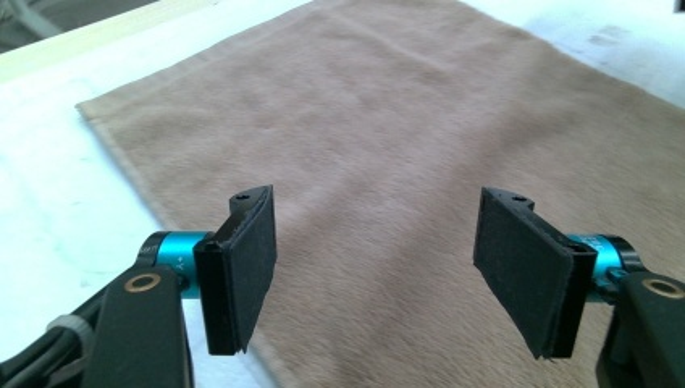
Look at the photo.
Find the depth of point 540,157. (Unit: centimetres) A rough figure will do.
roughly 24 cm

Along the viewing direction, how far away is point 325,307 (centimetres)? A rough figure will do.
roughly 17 cm

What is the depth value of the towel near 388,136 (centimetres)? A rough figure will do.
roughly 24 cm

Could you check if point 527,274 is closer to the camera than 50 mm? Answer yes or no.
no

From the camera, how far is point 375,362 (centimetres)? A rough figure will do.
roughly 16 cm

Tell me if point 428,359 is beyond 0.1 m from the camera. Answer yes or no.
yes

